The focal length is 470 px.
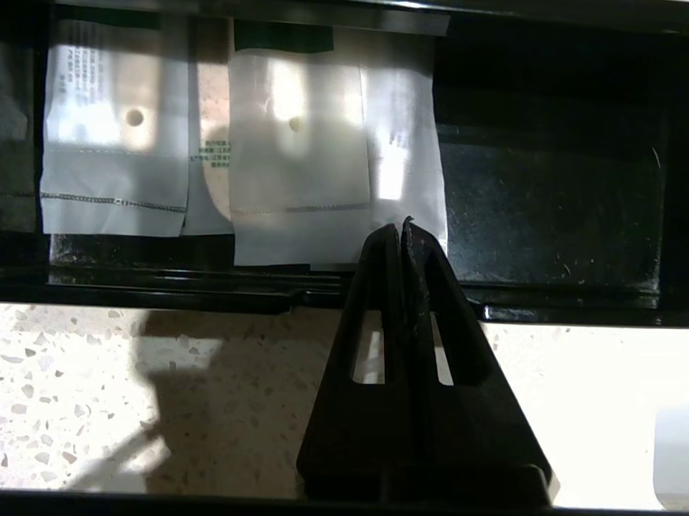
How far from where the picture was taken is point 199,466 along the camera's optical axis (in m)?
0.158

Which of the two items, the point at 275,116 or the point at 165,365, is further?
the point at 165,365

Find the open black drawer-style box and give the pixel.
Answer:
[619,315]

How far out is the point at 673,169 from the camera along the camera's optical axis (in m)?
0.151

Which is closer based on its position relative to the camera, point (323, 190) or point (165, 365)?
point (323, 190)

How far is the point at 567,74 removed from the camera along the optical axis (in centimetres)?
13.4

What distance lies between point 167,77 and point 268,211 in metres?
0.048

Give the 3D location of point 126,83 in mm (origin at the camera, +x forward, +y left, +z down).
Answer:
(133, 61, -49)

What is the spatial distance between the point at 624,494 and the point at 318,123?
16.1cm

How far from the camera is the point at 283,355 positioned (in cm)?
15.8

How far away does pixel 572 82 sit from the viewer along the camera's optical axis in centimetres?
13.9

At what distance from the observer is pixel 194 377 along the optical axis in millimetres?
158

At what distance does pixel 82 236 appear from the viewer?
0.143m

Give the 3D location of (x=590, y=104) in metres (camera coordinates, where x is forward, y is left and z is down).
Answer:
(0.150, -0.081, -0.051)

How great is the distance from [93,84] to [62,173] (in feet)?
0.088

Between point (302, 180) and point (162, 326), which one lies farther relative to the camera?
point (162, 326)

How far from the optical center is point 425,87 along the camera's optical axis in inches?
5.23
